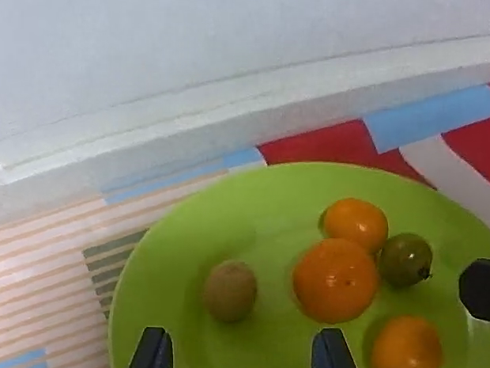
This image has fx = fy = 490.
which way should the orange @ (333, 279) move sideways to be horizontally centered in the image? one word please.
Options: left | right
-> left
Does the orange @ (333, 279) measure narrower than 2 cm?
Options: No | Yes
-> No
